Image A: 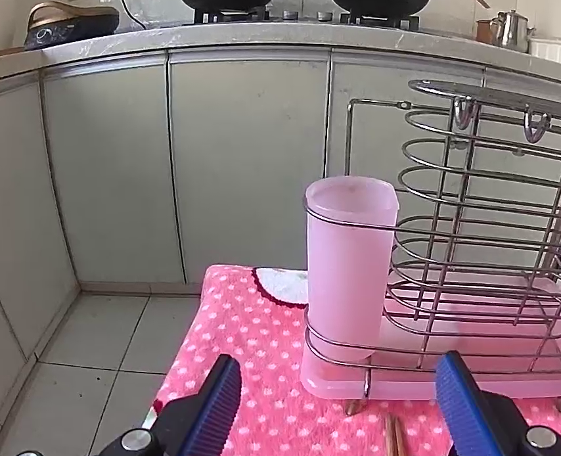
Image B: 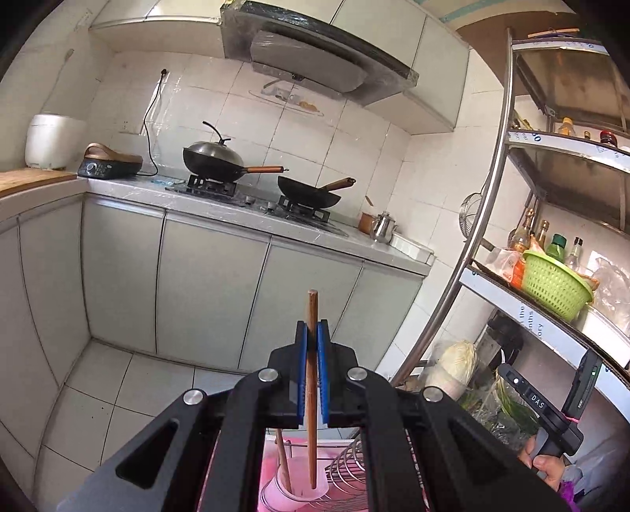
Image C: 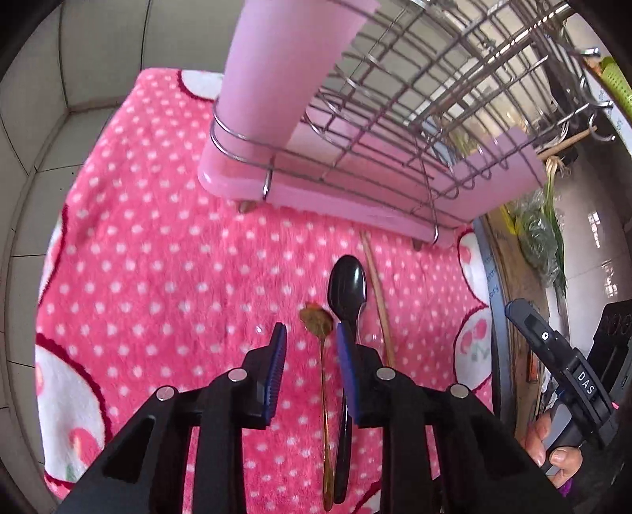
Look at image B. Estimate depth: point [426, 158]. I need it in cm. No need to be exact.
122
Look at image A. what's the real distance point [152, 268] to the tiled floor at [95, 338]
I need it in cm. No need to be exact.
27
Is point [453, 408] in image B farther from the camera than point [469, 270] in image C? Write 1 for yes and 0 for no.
0
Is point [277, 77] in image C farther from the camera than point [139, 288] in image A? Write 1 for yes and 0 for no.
0
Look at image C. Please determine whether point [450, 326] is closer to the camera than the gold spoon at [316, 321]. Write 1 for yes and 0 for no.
0
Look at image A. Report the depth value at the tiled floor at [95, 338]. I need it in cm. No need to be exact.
104
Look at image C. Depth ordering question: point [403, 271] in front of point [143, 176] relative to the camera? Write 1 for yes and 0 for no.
0
